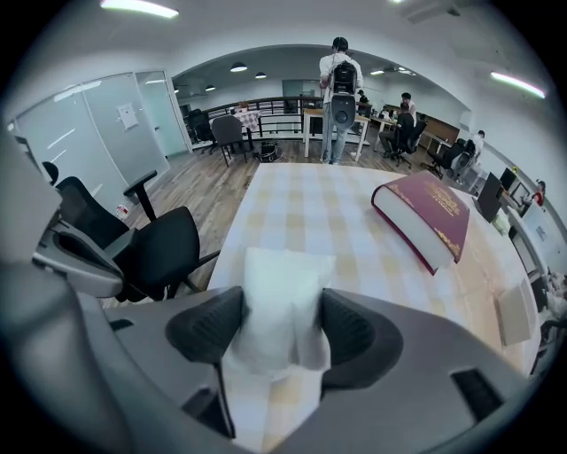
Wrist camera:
Question: Which is the far one, the surface at <229, 272> or the surface at <211, 140>? Format: JSON
Answer: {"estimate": "surface at <211, 140>"}

Question: What is the distance between the surface at <215, 234> and the surface at <211, 140>, measured point to point, in centimetres? Format: JSON
Answer: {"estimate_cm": 277.8}

Question: Which is nearer to us in this shot, the surface at <333, 306> or the surface at <183, 126>? Format: JSON
Answer: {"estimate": "surface at <333, 306>"}

Question: Range to the surface at <293, 275>, in centimetres? Format: JSON
Answer: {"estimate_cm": 9.0}

Question: Estimate the camera's range to the surface at <286, 137>. Give it in centimetres. Format: JSON
Answer: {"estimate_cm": 288.9}

Question: Find the depth of the surface at <215, 234>. Give it in centimetres. Format: JSON
Answer: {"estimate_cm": 118.4}

